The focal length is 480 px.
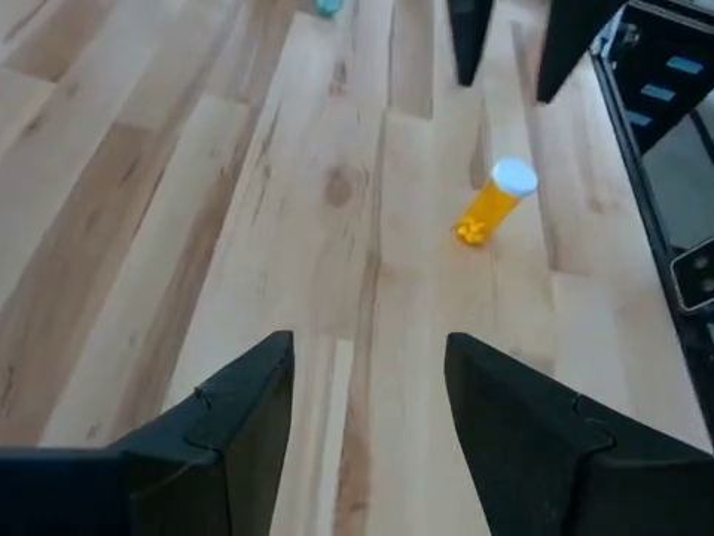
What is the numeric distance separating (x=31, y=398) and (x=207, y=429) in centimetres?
19.4

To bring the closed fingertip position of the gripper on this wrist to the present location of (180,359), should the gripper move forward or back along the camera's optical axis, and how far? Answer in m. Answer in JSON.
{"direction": "forward", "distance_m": 0.124}

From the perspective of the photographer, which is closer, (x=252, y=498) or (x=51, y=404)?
(x=252, y=498)

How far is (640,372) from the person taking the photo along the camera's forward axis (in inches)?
12.31

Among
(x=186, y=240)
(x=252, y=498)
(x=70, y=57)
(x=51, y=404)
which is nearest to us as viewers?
(x=252, y=498)

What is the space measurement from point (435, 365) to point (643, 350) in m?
0.15

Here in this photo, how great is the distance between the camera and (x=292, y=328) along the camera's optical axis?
26.0cm

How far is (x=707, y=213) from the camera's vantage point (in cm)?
185.2

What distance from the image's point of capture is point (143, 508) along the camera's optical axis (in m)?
0.04

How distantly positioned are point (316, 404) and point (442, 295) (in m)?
0.11

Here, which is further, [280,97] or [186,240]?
[280,97]

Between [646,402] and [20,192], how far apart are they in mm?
387

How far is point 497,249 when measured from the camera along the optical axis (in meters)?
0.34

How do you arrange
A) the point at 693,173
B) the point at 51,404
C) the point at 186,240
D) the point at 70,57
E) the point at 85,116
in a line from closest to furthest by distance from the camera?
1. the point at 51,404
2. the point at 186,240
3. the point at 85,116
4. the point at 70,57
5. the point at 693,173

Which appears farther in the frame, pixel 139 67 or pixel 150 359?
pixel 139 67

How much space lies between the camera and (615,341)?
1.052ft

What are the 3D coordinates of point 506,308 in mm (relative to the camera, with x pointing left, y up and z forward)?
(-94, -26, 309)

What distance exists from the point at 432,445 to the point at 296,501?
0.07 meters

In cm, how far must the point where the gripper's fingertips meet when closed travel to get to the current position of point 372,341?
16.1

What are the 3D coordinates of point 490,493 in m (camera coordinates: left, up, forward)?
(-0.024, -0.040, 0.086)

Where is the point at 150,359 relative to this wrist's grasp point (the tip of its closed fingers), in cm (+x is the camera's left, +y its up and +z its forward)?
(10.5, -2.5, 12.0)

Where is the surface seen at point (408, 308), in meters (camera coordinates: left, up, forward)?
(-0.030, -0.024, 0.288)

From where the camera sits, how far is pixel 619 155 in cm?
44.2

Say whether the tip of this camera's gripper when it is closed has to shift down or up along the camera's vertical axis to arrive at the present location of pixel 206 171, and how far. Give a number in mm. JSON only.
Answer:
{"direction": "up", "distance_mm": 81}

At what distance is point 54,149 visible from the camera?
0.911ft

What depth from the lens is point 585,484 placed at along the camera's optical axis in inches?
2.41

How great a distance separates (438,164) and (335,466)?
232mm
